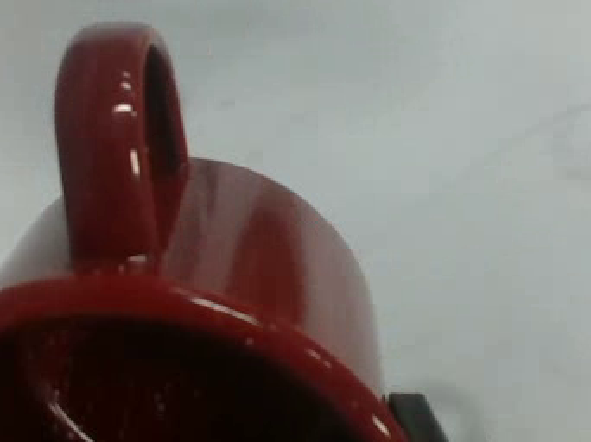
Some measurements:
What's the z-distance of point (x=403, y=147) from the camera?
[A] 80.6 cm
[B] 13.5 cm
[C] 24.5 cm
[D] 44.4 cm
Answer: [D] 44.4 cm
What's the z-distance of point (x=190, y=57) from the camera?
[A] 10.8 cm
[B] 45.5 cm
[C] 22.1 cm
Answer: [B] 45.5 cm
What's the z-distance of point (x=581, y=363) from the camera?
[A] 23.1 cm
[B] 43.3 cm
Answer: [B] 43.3 cm
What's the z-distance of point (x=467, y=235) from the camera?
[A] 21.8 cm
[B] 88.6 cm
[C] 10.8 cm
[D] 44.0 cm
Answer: [D] 44.0 cm
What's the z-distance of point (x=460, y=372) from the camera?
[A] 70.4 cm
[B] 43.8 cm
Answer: [B] 43.8 cm
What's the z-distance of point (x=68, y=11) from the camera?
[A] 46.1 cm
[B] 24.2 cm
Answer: [A] 46.1 cm
